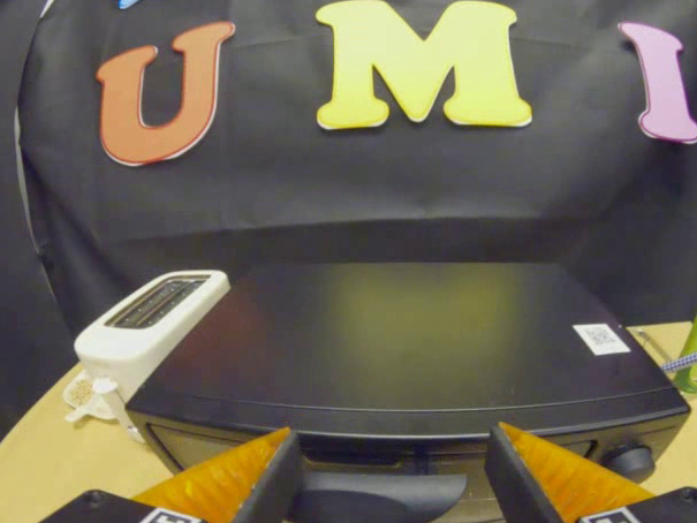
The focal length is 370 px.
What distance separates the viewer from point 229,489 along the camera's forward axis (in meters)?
0.091

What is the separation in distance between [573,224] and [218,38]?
79.0cm

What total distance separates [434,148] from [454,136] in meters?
0.042

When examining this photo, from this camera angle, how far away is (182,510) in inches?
2.88

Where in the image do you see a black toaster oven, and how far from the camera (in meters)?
(404,342), 0.236 meters

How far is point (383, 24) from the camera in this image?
52.9cm

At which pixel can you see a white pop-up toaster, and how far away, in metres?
(146, 328), 0.320 metres

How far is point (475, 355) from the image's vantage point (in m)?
0.213

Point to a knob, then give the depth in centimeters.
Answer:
(631, 460), 13.4 centimeters

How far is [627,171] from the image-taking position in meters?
0.540

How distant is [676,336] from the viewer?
1.446ft

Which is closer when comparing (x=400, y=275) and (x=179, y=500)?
(x=179, y=500)

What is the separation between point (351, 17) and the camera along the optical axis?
0.529 m

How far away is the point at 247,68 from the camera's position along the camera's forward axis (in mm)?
570

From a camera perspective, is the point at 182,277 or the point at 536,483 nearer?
the point at 536,483

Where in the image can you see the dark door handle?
(373, 499)

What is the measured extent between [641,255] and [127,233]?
1.067 metres

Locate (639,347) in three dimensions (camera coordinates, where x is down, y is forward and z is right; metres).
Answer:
(0.065, 0.191, 0.200)

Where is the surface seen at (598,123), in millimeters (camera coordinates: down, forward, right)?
(-309, 525, 446)

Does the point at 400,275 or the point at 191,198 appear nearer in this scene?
the point at 400,275

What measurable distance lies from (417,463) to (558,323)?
16.1cm
